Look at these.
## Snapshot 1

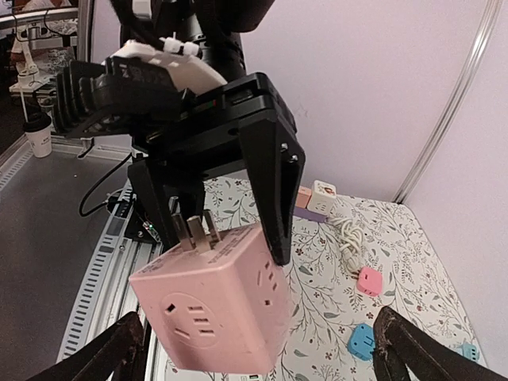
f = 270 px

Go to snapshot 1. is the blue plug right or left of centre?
Right.

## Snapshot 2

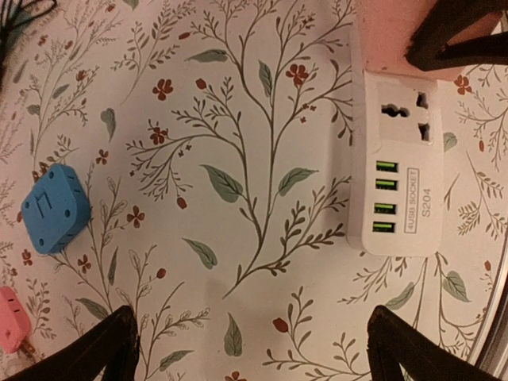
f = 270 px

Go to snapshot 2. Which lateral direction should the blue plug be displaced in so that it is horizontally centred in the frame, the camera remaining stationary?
Right.

